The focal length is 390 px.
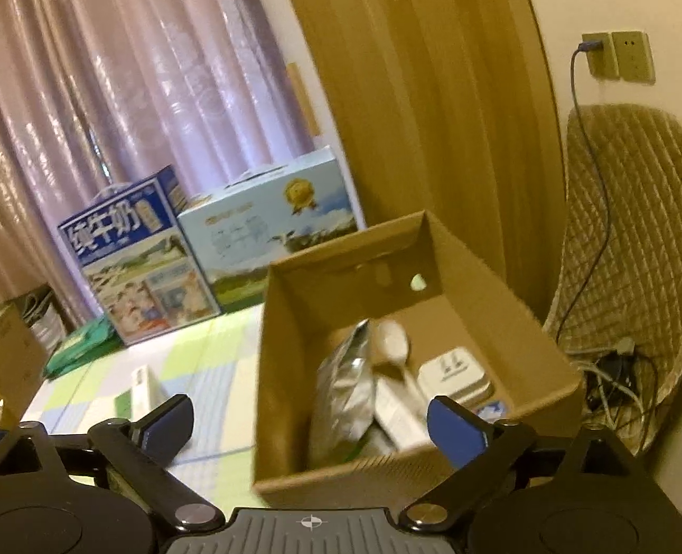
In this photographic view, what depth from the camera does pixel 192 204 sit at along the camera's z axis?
2.081 ft

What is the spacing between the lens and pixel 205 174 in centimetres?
147.5

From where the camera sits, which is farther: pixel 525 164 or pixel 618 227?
pixel 525 164

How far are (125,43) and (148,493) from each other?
170.8cm

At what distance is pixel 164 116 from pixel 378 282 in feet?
4.26

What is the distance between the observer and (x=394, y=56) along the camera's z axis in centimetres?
65.9

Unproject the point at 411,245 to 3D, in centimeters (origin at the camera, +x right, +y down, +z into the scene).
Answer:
(9.1, -4.0, 50.4)

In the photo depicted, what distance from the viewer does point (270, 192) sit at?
0.60 meters

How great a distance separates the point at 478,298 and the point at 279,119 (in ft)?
4.09

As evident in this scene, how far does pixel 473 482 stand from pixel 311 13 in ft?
2.48

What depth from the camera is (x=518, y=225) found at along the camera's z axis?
0.86 metres

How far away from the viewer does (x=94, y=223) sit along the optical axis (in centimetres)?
57.8

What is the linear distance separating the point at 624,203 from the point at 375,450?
60.9cm

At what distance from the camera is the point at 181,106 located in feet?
4.43

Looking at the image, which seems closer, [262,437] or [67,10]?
[262,437]

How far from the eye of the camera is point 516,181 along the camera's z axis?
0.81 m

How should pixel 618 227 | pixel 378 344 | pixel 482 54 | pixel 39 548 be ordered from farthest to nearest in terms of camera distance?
pixel 482 54
pixel 618 227
pixel 378 344
pixel 39 548

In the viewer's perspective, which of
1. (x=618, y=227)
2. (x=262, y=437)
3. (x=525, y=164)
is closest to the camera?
(x=262, y=437)

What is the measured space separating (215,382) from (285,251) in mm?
240

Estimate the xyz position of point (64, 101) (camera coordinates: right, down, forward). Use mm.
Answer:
(-1088, -742, 1195)

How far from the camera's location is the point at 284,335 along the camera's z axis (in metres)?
0.43

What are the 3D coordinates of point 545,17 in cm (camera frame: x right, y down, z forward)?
(44.0, -55.3, 61.9)

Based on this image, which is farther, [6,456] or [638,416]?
[638,416]
